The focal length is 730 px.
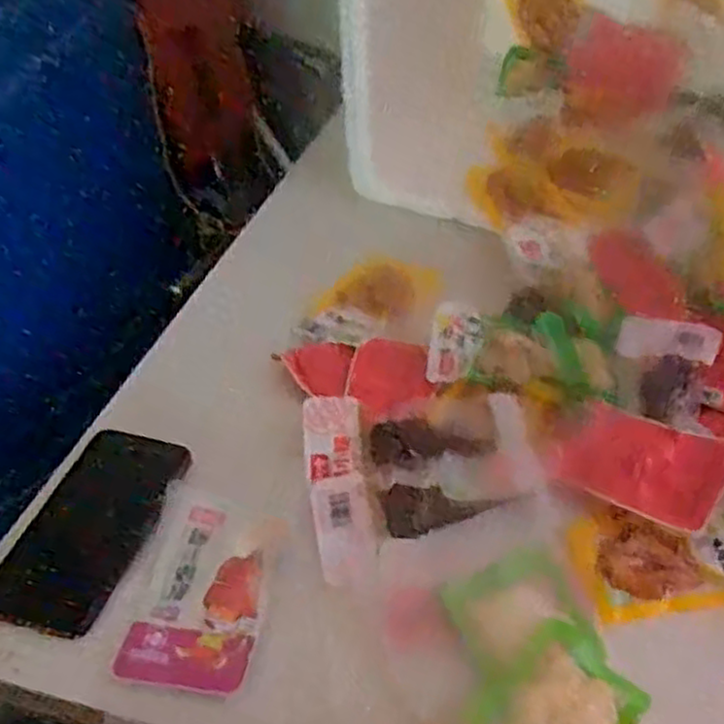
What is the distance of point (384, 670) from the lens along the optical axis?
1.395 ft

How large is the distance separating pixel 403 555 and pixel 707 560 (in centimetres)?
21.6

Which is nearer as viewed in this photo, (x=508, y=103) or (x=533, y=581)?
(x=533, y=581)

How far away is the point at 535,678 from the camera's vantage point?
0.391 metres

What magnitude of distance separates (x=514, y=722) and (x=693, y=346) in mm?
359

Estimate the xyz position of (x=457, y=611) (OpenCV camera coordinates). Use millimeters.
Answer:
(61, 164, 445)

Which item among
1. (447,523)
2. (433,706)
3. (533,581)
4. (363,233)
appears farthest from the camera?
(363,233)

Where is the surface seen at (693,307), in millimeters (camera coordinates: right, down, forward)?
(289, -42, 636)

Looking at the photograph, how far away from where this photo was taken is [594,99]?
86.3 centimetres

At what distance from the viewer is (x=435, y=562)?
47.6 centimetres

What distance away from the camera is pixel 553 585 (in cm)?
45.0

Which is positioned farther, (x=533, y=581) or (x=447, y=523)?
(x=447, y=523)

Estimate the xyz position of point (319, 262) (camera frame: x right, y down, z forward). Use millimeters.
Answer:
(-40, -87, 799)

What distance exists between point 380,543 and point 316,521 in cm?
5.0

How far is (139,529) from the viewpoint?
0.506 m

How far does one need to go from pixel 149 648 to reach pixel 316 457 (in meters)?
0.175

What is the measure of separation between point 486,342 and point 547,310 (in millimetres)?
70

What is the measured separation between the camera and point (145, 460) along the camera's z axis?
538 millimetres

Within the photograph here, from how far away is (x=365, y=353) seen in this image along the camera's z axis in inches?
24.87

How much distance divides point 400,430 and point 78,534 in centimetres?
23.7

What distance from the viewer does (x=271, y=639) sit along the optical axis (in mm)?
446

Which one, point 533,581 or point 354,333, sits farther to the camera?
point 354,333

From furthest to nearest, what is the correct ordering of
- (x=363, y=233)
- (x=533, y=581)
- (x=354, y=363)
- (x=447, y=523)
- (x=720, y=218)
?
(x=363, y=233) > (x=720, y=218) > (x=354, y=363) > (x=447, y=523) > (x=533, y=581)
